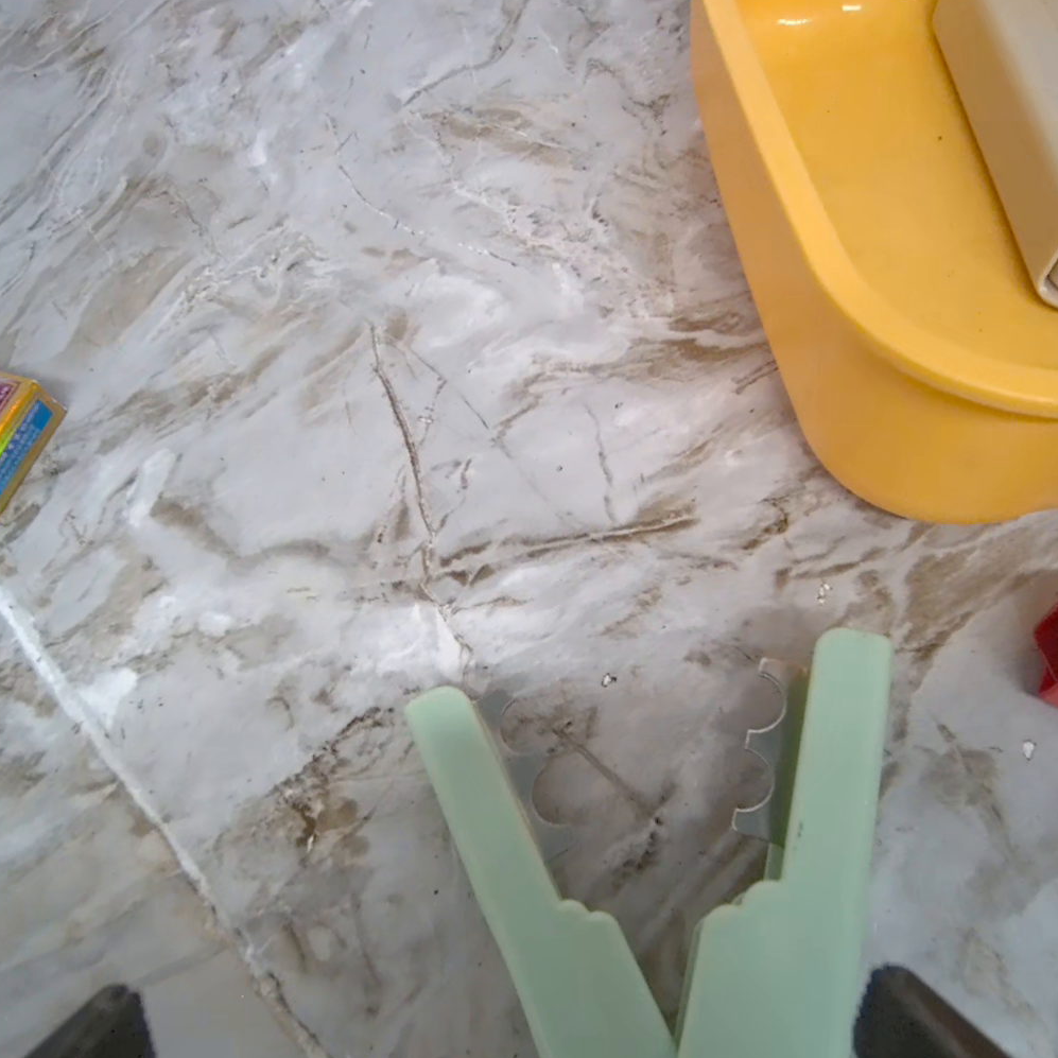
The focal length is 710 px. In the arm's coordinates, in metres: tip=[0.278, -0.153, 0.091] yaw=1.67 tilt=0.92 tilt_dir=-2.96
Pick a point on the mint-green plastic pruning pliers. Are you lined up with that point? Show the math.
Mint-green plastic pruning pliers: at (749, 944)
Where the gripper would land if it went straight down: (524, 1001)
Gap right in the image ≈ 0.047 m
Gap up in the image ≈ 0.009 m
Image right, in the arm's axes = (cos(yaw), sin(yaw)) = (cos(1.67), sin(1.67)) = (-0.099, 0.995)
Image up, in the arm's axes = (-sin(yaw), cos(yaw)) = (-0.995, -0.099)
Move = gap right × image right + gap up × image up = 0.047 × (-0.099, 0.995) + 0.009 × (-0.995, -0.099) = (-0.014, 0.046) m
New position = tip + move = (0.278, -0.153) + (-0.014, 0.046) = (0.264, -0.107) m
Length of the move = √((-0.014)² + 0.046²) = 0.048 m
Lined up (within 0.02 m)? 0.048 ≥ 0.02, so no
